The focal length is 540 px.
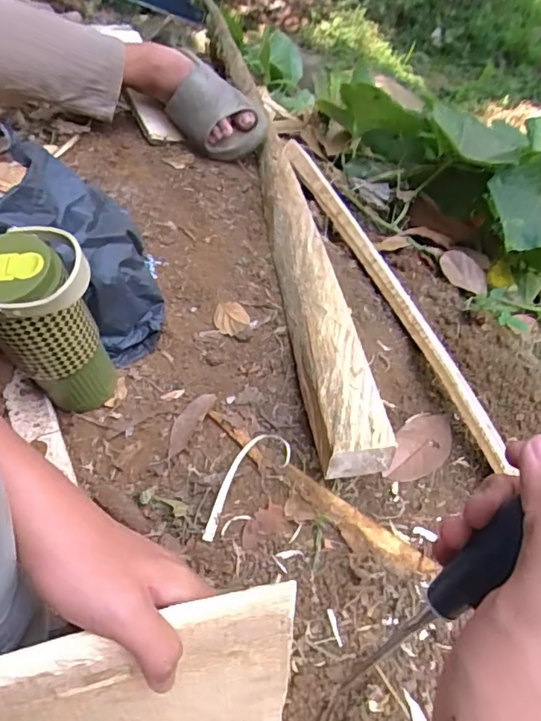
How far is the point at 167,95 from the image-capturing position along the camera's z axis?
36.46 inches

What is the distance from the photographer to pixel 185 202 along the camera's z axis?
2.776ft

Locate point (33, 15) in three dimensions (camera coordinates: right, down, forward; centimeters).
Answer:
(-35.3, -51.5, 80.3)

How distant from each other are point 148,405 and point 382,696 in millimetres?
360

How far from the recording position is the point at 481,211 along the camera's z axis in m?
0.930

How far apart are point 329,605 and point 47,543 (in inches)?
11.40

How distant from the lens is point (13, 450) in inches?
11.16

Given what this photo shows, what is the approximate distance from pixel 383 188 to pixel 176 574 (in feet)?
2.530

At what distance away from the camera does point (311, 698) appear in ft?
1.409

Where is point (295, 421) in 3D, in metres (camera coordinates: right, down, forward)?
(0.027, 0.067, 0.585)

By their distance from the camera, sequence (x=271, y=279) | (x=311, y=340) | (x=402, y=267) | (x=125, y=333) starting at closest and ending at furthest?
(x=311, y=340), (x=125, y=333), (x=271, y=279), (x=402, y=267)

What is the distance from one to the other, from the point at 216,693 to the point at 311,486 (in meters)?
0.221

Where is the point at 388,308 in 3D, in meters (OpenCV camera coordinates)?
(0.152, -0.067, 0.694)

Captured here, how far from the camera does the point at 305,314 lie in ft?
1.978

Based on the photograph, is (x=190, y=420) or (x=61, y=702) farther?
(x=190, y=420)

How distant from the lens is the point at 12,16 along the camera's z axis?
76.8 centimetres

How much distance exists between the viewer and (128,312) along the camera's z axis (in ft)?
2.056

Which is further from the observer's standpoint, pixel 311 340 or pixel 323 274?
pixel 323 274

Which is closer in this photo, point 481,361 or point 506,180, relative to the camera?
point 481,361

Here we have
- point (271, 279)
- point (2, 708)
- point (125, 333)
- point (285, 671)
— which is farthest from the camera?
point (271, 279)

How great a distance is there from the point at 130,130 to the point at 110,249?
528mm

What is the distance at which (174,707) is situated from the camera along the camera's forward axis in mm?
335

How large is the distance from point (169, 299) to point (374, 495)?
37.3 centimetres
